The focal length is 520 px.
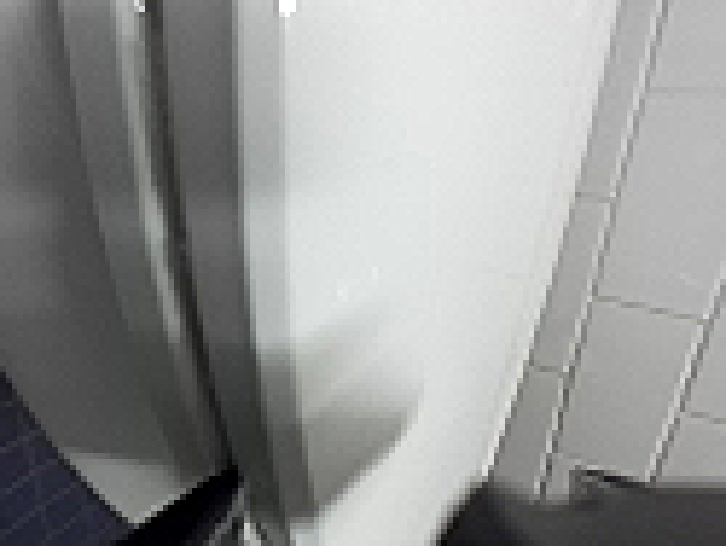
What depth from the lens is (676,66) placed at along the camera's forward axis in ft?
1.36

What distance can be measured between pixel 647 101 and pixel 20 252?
0.45 metres

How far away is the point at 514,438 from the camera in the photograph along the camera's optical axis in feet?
1.83

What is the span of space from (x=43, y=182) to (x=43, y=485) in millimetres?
617

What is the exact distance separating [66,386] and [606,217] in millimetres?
444

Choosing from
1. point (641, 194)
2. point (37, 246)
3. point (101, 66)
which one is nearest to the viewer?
point (101, 66)

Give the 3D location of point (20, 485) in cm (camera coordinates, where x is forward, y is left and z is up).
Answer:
(53.6, 38.3, -23.8)

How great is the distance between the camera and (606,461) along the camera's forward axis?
0.52 m

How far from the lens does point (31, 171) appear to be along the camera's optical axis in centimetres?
9.8

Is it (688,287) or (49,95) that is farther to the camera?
(688,287)

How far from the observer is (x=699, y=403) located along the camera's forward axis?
1.530 feet

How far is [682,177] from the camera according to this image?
43.1 centimetres

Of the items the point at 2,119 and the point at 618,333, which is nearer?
the point at 2,119

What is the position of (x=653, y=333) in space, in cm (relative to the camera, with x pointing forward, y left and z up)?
(46.9, -24.6, -5.3)

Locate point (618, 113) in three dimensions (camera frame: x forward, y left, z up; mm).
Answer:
(439, -201, 127)

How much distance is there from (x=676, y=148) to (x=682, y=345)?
0.532ft

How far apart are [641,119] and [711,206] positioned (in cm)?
8.5

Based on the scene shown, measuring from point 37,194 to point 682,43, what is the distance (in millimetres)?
454

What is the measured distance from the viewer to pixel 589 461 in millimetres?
524

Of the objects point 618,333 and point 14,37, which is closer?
point 14,37

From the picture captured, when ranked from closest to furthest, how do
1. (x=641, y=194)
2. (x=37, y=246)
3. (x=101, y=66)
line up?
1. (x=101, y=66)
2. (x=37, y=246)
3. (x=641, y=194)

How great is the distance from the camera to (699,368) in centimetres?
46.0

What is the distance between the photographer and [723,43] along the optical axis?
0.40m
